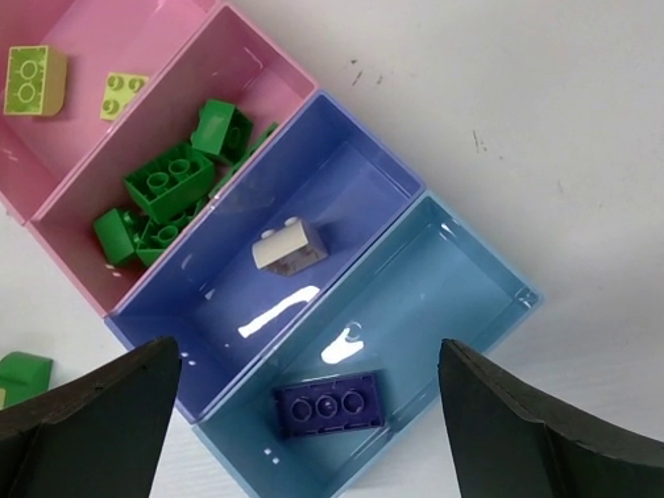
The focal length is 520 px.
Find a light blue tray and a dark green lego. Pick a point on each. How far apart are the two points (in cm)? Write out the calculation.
Light blue tray: pixel (430, 282), depth ≈ 30.7 cm
Dark green lego: pixel (223, 136), depth ≈ 30.6 cm
Offset in the image plane ≈ 15.0 cm
Depth offset = 30.7 - 30.6 = 0.1 cm
Total distance = √(offset in the image plane² + depth offset²) = √(15.0² + 0.1²) = 15.0 cm
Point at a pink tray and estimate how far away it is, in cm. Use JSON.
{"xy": [117, 21], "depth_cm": 36.1}
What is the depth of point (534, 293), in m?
0.231
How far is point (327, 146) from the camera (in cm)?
30.8
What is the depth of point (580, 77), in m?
0.299
